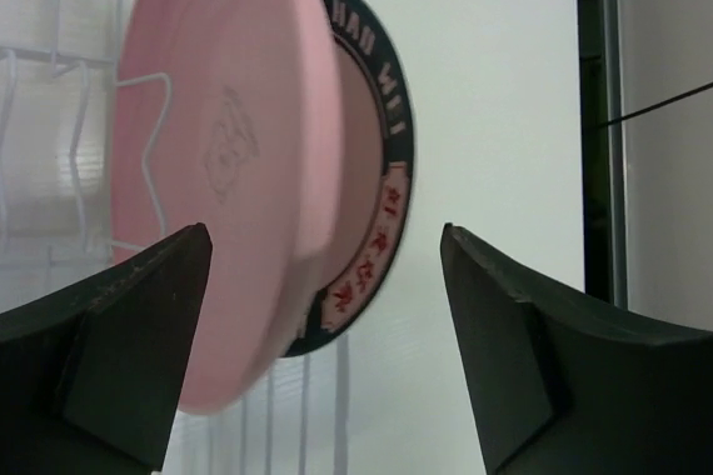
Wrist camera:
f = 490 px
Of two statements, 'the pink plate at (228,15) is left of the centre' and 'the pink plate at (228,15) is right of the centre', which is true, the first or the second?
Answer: The first.
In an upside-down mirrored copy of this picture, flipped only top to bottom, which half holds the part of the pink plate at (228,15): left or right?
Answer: Left.
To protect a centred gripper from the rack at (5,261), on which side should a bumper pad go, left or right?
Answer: Left.
